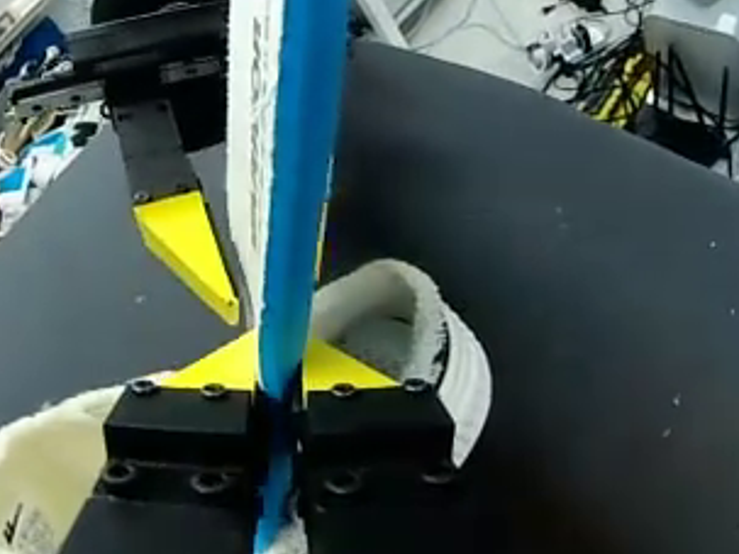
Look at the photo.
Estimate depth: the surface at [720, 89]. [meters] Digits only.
0.752
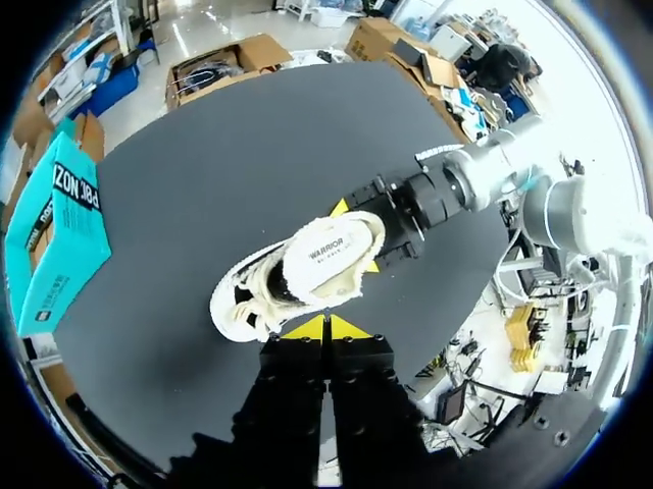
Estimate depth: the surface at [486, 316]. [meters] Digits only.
1.354
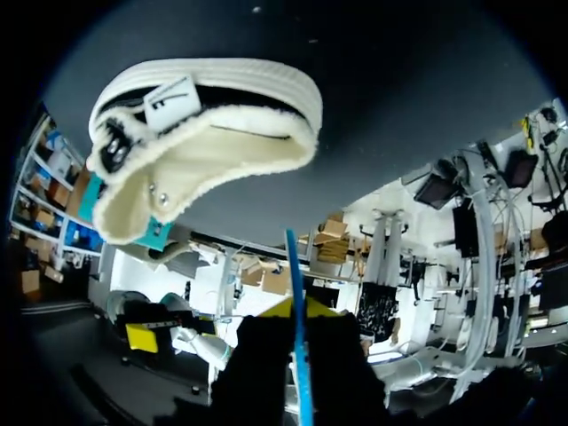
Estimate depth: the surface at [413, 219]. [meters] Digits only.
1.954
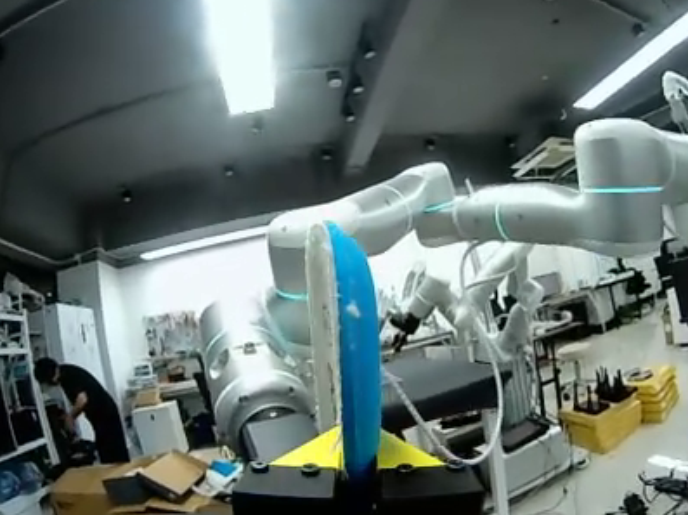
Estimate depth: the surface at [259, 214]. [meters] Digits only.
4.548
